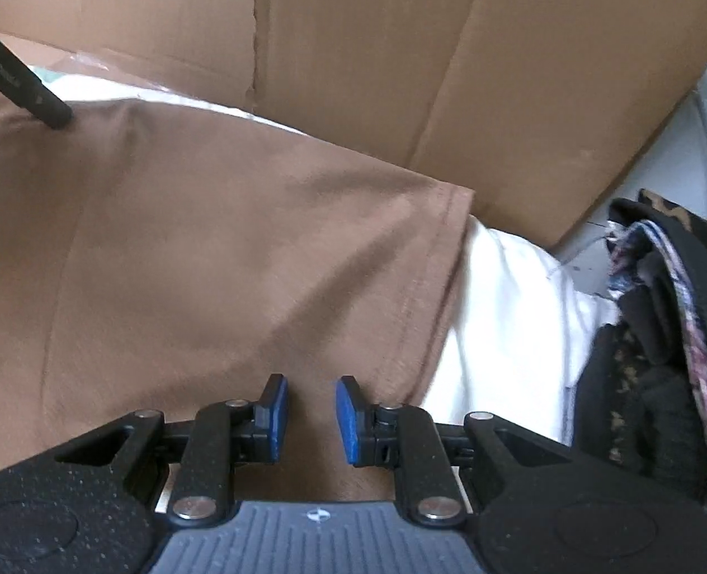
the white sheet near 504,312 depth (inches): 8.2
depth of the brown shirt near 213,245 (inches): 7.3
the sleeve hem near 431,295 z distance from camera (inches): 7.8
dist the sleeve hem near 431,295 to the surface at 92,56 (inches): 14.2
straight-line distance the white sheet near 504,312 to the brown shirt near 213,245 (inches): 5.9
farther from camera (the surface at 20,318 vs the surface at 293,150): surface at 293,150
